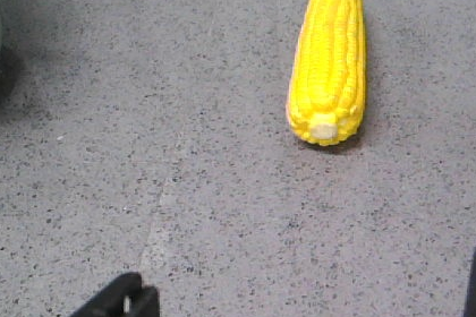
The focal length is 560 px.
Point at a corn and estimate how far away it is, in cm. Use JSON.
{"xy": [325, 101], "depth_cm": 33.9}
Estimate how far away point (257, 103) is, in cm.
40.2
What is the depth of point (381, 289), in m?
0.30
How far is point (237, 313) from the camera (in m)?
0.29
